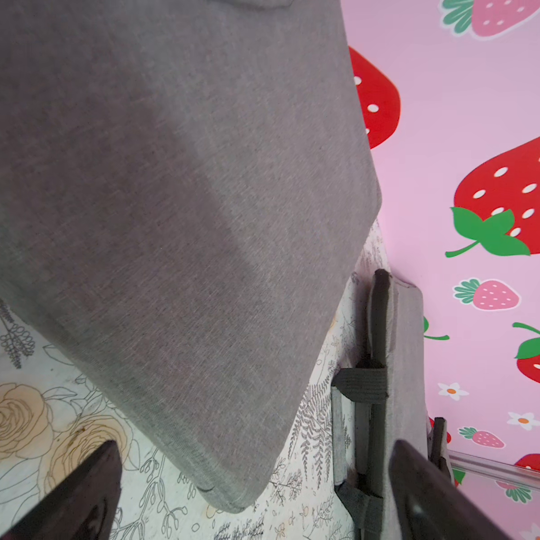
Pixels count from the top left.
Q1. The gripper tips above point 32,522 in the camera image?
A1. yes

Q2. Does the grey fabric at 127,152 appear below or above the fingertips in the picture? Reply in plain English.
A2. In the picture, the grey fabric at 127,152 is above the fingertips.

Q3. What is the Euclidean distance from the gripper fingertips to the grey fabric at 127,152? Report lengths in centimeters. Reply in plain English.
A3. roughly 11.7 centimeters

